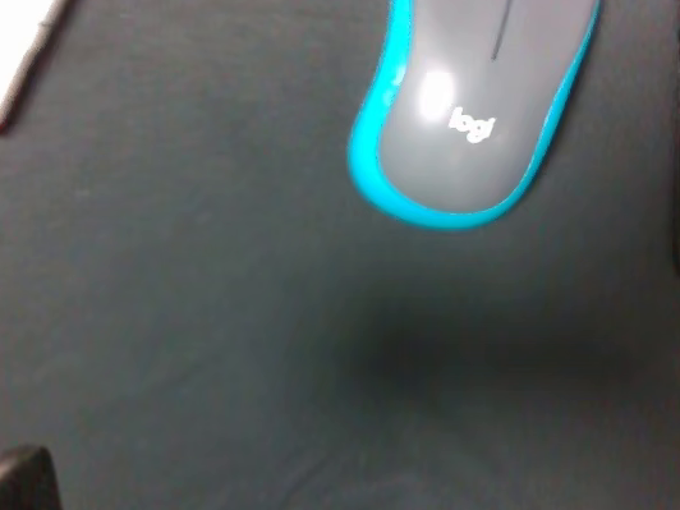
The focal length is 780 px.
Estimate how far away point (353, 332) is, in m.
0.262
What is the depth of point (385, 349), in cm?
26.4
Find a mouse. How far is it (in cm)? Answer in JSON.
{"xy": [456, 122], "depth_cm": 21.3}
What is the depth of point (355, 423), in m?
0.271
